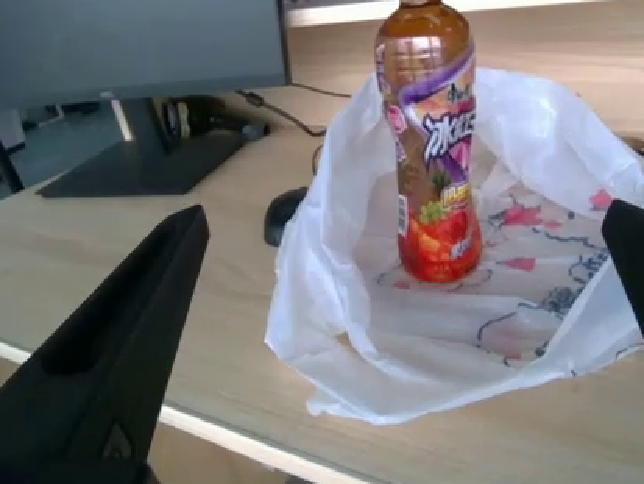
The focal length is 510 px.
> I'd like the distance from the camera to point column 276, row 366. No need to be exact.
35 cm.
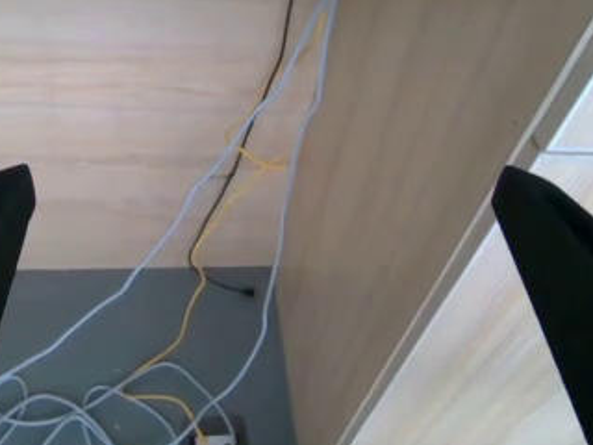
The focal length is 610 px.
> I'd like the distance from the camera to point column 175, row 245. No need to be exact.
118 cm.
